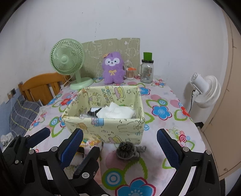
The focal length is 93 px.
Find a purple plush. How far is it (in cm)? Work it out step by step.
Location: (112, 67)
Endpoints: (102, 68), (123, 67)
Span in pixels = sqrt((123 - 102)**2 + (68 - 67)**2) = 21 px
Real span ~ 12.5 cm
Distance = focal length * real span / span in pixels = 93 * 12.5 / 21 = 55.4 cm
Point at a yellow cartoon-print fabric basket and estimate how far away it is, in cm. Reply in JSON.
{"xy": [105, 128], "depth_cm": 19.2}
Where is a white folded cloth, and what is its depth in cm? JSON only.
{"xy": [115, 112], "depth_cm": 24.9}
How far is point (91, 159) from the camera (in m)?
0.083
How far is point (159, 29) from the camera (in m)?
0.441
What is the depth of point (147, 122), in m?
0.292
